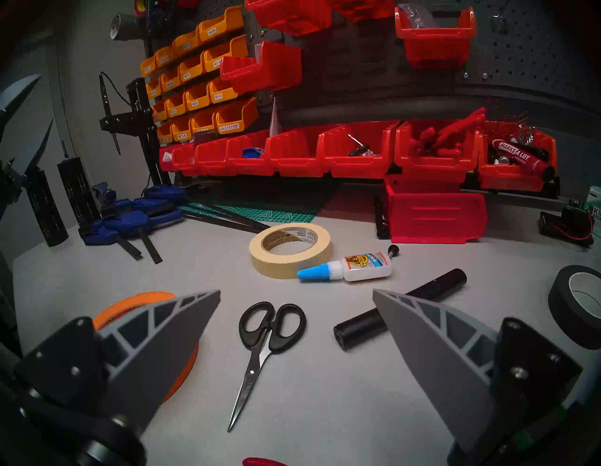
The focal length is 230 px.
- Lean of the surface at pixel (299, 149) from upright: 7 degrees
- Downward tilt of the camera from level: 27 degrees
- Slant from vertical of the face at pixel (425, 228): 6 degrees
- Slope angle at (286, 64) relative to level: 83 degrees
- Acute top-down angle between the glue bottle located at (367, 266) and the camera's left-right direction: 2 degrees
